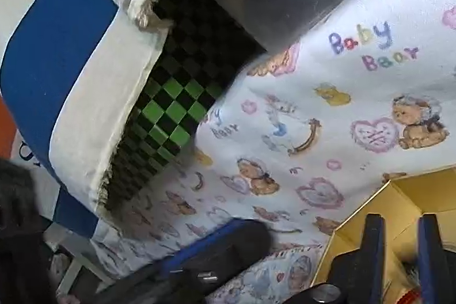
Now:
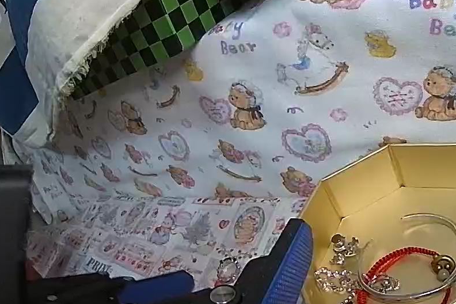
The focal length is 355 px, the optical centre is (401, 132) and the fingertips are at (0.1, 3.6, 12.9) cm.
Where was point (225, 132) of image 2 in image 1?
[252, 199]
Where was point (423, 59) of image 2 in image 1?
[378, 96]
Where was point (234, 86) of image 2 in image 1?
[239, 161]
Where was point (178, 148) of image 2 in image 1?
[224, 219]
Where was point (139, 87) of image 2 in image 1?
[172, 179]
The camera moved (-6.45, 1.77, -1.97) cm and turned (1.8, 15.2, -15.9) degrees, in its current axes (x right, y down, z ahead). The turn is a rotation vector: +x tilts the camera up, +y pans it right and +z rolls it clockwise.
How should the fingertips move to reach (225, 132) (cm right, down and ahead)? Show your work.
In image 1: (252, 199)
Lens distortion: large, but it has little effect on this depth
Corrected for the turn = (252, 199) rotated by (-1.8, -15.2, 15.9) degrees = (106, 157)
Disparity in x = 106 - 225 = -119 px
Pixels from centre = 106 - 401 = -295 px
Depth = (focal length · move right - pixels from centre · move ahead) / disparity = (355 · (-6.45) - (-295) · (-1.97)) / (-119) = (-2289.75 - 581.15) / (-119) = -2870.9 / (-119) = 24.1 cm
Right of the camera ≈ -13.1 cm
Down from the camera ≈ -0.1 cm
Offset = (right, down, depth) - fingertips = (-13.1, -0.1, 24.1) - (0.1, 3.6, 12.9) = (-13.2, -3.7, 11.2) cm
Would the fingertips close on that exact spot? no
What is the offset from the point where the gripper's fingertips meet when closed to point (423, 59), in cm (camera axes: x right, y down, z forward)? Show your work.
In image 1: (378, 96)
Lens distortion: small
Corrected for the turn = (378, 96) rotated by (-1.8, -15.2, 15.9) degrees = (291, 87)
Disparity in x = 291 - 423 = -132 px
Pixels from centre = 291 - 401 = -110 px
Depth = (focal length · move right - pixels from centre · move ahead) / disparity = (355 · (-6.45) - (-110) · (-1.97)) / (-132) = (-2289.75 - 216.7) / (-132) = -2506.45 / (-132) = 19.0 cm
Right of the camera = (x - centre x) · depth / focal length = (423 - 401) · 19.0 / 355 = 1.2 cm
Down from the camera = (y - centre y) · depth / focal length = (59 - 132) · 19.0 / 355 = -3.9 cm
Offset = (right, down, depth) - fingertips = (1.2, -3.9, 19.0) - (0.1, 3.6, 12.9) = (1.1, -7.5, 6.1) cm
Would the fingertips close on that exact spot? no
